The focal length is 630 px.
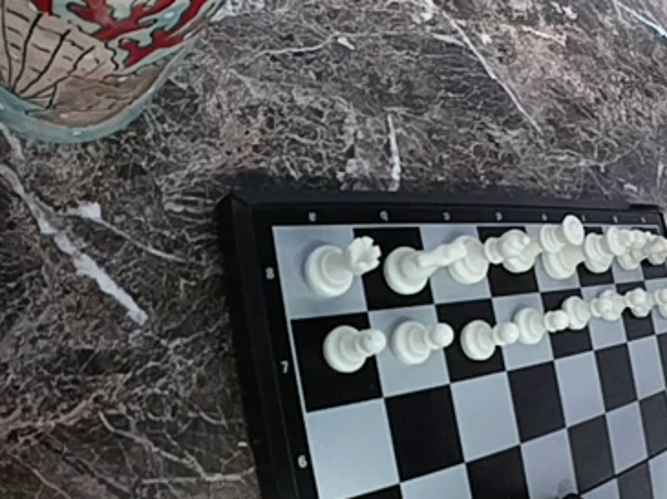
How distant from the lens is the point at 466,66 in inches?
12.57

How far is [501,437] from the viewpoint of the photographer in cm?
24.0

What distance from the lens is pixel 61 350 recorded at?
185 millimetres

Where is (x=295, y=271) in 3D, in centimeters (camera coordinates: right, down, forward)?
(-1.3, 0.8, 21.6)

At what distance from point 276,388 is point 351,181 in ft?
0.319

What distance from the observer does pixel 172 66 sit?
0.184 metres

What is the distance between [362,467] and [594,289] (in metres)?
0.161

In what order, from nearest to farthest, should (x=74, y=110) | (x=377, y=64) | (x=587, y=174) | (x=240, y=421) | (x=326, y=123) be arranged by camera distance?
(x=74, y=110) → (x=240, y=421) → (x=326, y=123) → (x=377, y=64) → (x=587, y=174)

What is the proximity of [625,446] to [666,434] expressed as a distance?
1.69 inches

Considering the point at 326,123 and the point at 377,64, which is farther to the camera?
the point at 377,64

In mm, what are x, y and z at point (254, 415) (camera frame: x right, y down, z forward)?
(-27, 55, 203)

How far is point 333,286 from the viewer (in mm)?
214

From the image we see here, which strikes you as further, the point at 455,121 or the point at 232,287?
the point at 455,121

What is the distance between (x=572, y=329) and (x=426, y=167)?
0.102 m

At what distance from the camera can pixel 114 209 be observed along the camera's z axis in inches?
8.13

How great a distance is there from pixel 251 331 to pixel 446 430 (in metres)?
0.085

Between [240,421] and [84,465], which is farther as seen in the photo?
[240,421]

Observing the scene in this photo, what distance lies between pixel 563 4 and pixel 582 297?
225mm

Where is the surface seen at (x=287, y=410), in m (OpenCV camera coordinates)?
(-0.015, 0.052, 0.200)

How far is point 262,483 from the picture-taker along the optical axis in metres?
0.202

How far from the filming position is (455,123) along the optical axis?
302 mm

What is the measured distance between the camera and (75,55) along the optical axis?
14.7cm

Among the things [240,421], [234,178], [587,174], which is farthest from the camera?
[587,174]
